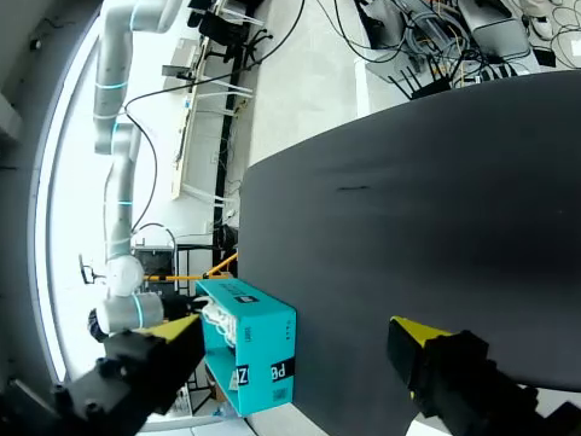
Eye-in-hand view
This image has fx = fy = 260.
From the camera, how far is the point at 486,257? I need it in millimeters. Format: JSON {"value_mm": 248}
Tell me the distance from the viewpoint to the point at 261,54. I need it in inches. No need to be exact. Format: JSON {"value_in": 113}
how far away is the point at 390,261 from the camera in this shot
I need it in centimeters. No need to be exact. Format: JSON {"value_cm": 38}
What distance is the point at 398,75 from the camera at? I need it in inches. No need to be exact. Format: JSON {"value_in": 38}
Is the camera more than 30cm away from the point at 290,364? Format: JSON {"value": true}
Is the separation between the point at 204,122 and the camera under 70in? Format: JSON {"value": false}
